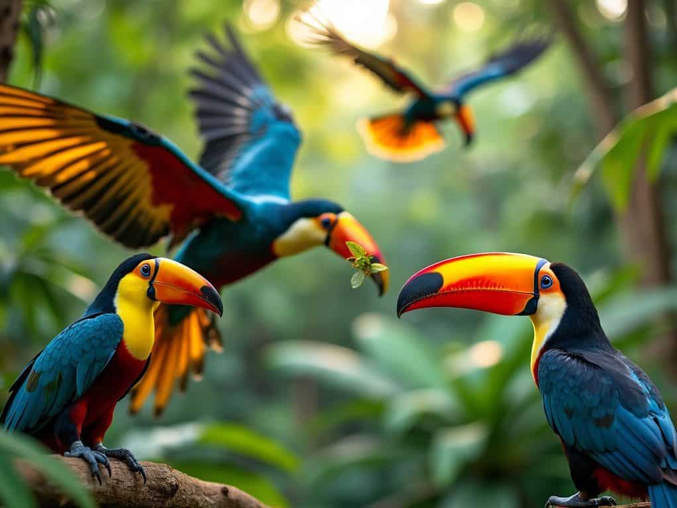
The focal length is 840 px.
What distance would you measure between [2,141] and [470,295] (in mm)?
1723

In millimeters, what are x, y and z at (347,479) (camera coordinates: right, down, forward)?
(125, 3135, 11640)

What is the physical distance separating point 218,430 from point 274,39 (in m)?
4.99

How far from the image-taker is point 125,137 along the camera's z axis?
3.11 meters

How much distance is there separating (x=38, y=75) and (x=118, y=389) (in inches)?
69.6

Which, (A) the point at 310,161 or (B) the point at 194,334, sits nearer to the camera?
(B) the point at 194,334

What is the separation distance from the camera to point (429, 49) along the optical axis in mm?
15307

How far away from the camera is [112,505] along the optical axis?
2.26m

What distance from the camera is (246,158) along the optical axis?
4.10 metres

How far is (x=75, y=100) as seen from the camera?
27.5 ft

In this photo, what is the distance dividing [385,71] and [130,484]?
9.78 ft

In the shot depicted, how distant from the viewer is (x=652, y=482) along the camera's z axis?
7.92 feet

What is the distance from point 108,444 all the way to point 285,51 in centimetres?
469

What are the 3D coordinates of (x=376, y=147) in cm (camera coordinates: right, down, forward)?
(27, -75, 590)

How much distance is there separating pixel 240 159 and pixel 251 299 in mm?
7603

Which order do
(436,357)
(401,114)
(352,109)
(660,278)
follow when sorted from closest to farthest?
(401,114), (660,278), (436,357), (352,109)

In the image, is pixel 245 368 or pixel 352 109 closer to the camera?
pixel 245 368

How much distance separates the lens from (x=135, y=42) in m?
7.43

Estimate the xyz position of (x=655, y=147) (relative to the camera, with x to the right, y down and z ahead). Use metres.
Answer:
(1.65, -0.55, 4.32)

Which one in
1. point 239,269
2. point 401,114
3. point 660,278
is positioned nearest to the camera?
point 239,269

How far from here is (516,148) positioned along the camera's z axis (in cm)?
1274

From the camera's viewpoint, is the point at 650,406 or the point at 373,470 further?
the point at 373,470

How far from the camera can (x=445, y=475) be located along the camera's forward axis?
655 centimetres
